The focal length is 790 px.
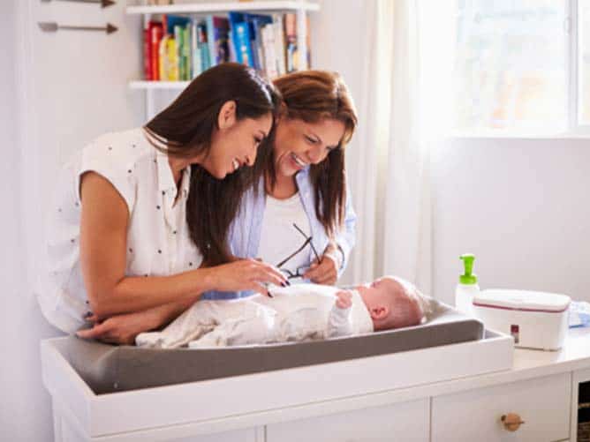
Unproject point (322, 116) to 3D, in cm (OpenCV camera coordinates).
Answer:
(7, -26, 193)

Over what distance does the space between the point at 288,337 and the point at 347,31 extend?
193 centimetres

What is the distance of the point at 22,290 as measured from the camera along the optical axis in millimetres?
2886

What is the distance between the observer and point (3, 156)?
112 inches

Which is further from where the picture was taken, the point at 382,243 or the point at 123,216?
the point at 382,243

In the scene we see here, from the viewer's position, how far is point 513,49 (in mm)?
3000

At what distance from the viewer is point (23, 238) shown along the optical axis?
2.91 metres

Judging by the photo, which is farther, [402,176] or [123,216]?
[402,176]

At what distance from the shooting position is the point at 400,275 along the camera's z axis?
310 centimetres

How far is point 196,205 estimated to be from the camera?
1651mm

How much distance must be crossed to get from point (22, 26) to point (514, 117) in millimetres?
1855

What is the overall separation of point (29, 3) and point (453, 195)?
1.75 metres

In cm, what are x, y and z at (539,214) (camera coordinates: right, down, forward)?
(87, -2, 283)

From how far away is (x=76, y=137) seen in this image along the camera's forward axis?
3.24 meters

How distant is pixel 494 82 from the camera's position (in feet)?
10.1

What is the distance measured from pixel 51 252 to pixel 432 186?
1851mm

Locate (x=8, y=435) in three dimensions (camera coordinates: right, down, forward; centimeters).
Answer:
(-96, 72, 266)

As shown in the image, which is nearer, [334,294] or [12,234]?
[334,294]

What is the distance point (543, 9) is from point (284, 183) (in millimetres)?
1404

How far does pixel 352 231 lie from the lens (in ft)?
7.54

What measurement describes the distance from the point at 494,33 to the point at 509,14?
0.09 m
